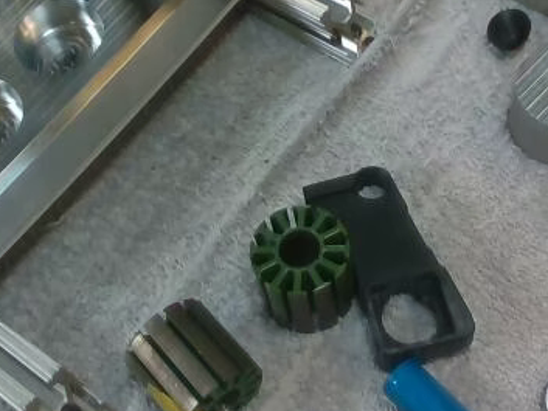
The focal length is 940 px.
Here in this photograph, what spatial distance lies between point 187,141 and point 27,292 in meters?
0.103

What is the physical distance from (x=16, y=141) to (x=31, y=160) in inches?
0.40

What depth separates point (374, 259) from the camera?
0.395 m

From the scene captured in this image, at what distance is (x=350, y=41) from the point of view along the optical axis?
1.514ft

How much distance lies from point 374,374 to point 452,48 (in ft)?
0.553

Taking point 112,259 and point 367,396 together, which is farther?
point 112,259

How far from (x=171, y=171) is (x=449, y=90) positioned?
0.136 meters

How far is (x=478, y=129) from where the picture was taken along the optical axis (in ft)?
1.435

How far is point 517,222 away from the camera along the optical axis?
0.412m

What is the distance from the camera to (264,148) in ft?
1.467

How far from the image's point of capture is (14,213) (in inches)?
15.84

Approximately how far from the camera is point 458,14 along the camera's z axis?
471 millimetres

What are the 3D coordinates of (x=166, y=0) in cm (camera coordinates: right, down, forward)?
(-4.7, -9.0, 42.4)

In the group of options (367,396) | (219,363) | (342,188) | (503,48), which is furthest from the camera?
(503,48)

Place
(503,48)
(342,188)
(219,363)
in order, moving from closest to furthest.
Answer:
(219,363), (342,188), (503,48)

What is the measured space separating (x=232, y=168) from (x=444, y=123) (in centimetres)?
10.0

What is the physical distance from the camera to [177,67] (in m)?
0.447

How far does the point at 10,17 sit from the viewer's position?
431 mm

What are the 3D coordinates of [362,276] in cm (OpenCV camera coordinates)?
(3.7, 3.0, 39.1)

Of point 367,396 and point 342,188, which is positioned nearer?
point 367,396

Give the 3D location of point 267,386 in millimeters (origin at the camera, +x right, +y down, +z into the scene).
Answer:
(-3, 75, 389)

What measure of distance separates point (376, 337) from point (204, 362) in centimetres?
7.1

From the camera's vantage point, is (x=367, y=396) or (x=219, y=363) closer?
(x=219, y=363)
